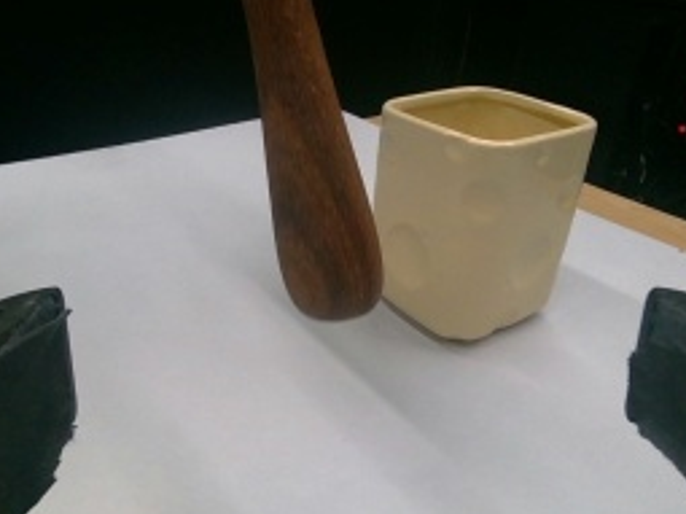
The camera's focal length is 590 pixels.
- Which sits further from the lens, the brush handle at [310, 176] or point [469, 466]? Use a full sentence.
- Of point [469, 466] and the brush handle at [310, 176], the one sitting further away is point [469, 466].
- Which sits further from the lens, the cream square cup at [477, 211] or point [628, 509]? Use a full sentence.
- Of point [628, 509] and the cream square cup at [477, 211], the one sitting further away is the cream square cup at [477, 211].
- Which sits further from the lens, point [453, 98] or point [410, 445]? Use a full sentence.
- Of point [410, 445] and point [453, 98], the one sitting further away is point [453, 98].
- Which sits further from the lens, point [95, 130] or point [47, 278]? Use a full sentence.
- Of point [47, 278] and point [95, 130], the one sitting further away is point [95, 130].
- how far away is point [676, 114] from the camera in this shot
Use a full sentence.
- From the lens, point [676, 114] is about 185.3 centimeters away.
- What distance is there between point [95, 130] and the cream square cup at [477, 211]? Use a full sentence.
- The estimated distance from the cream square cup at [477, 211] to point [95, 130] is 59.2 centimeters.
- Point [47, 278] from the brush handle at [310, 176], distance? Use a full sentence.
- The estimated distance from the brush handle at [310, 176] to point [47, 278] is 24.3 centimeters.
